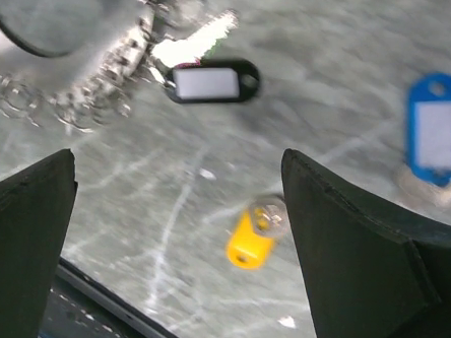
### Would pushing the blue-tagged key at (438,100) to the right, as seen from the camera, move it toward the black-tagged key at (211,80)?
no

### Does the blue-tagged key at (438,100) sit sideways between the black-tagged key at (211,80) and the image's left edge?
no

